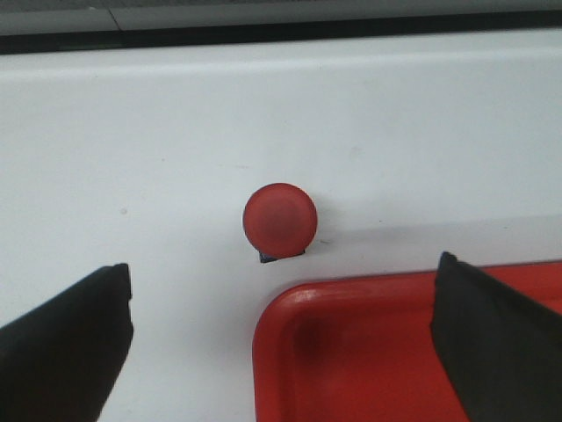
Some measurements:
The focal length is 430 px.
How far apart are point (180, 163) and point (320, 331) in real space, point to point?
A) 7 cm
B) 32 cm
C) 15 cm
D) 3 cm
C)
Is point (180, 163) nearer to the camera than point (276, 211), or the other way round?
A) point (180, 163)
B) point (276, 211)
B)
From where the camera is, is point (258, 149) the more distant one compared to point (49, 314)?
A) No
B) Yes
B)
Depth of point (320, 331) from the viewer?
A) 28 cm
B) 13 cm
A)
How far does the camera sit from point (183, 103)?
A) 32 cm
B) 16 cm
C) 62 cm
A)
